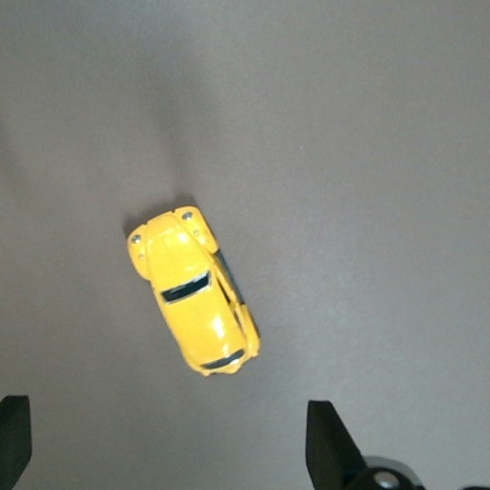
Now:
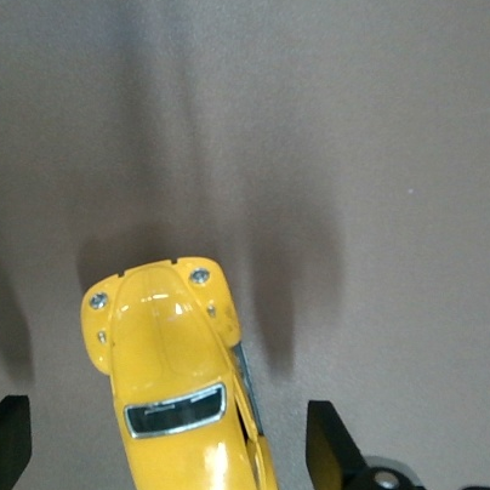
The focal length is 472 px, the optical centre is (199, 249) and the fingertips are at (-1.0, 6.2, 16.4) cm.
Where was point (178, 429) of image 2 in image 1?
[189, 295]
